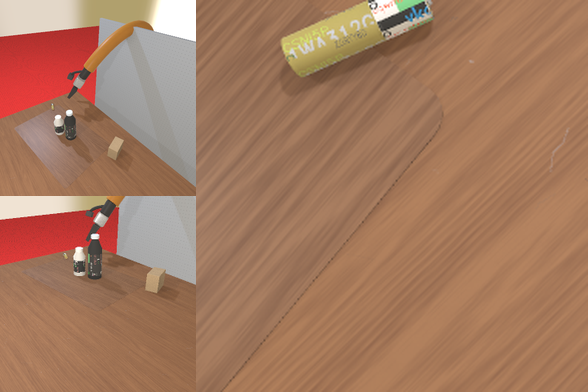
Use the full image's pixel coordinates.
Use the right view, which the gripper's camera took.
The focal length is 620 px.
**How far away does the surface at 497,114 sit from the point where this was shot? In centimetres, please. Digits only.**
19.6

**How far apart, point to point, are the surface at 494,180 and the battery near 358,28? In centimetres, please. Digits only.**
6.8

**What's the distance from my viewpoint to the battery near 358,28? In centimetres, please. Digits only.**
20.5

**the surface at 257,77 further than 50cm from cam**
no

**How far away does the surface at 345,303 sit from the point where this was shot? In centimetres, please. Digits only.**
19.7

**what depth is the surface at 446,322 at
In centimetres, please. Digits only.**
18.5

